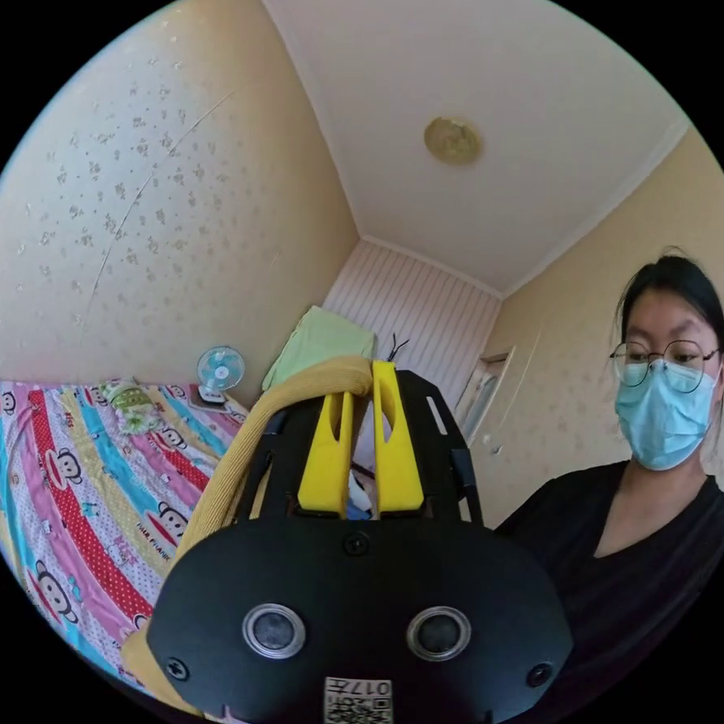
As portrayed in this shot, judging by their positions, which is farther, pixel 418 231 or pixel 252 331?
pixel 418 231

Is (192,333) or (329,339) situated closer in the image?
(192,333)

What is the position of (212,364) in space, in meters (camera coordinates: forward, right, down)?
(1.470, -1.096, 0.011)

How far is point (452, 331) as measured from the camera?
2442 mm

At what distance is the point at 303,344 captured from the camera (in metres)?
2.393

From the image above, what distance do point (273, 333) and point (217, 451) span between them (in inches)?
43.00

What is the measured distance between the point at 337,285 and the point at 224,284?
141.0 centimetres

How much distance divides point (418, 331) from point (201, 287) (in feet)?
6.792

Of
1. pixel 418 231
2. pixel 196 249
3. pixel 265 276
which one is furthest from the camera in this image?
pixel 418 231

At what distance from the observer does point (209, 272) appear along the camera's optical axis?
4.062 ft

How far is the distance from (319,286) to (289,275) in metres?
0.479

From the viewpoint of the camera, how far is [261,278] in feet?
5.433

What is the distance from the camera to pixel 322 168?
1771 millimetres

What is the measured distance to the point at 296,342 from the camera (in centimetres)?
238.0

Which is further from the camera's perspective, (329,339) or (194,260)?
(329,339)

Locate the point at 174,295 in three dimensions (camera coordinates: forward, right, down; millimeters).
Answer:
(1072, -1126, -405)

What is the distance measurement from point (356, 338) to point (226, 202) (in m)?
1.700

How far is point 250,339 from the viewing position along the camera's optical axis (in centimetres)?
171.9

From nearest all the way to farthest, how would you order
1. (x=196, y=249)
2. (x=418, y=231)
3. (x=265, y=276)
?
(x=196, y=249) < (x=265, y=276) < (x=418, y=231)

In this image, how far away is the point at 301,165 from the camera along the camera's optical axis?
61.16 inches

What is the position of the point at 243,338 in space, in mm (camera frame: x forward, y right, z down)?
(1655, -926, -189)

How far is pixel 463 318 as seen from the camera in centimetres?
242.6

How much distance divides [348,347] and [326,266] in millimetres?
927
